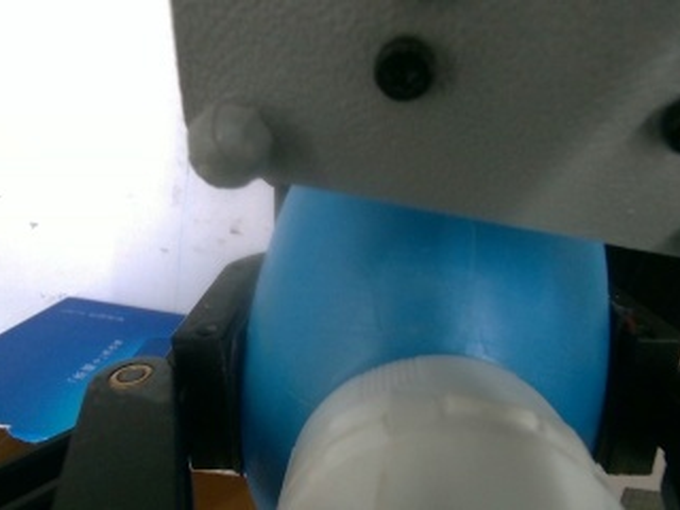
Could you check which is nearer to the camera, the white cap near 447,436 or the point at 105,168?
The white cap near 447,436

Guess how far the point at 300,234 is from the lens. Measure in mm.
76 mm

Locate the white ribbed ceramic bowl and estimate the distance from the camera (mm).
I don't see the white ribbed ceramic bowl anywhere in the frame.

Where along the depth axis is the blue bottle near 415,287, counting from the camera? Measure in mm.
68 mm

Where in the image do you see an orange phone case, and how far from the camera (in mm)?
This photo doesn't show any orange phone case.

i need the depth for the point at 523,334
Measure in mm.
69 mm

